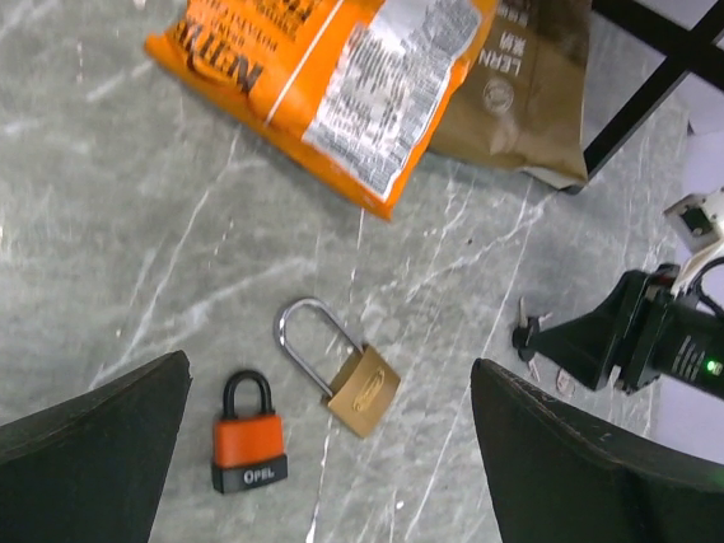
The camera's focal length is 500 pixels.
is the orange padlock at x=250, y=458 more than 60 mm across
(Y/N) N
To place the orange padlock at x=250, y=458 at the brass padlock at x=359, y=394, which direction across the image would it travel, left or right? Right
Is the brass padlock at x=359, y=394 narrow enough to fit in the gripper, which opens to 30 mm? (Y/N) N
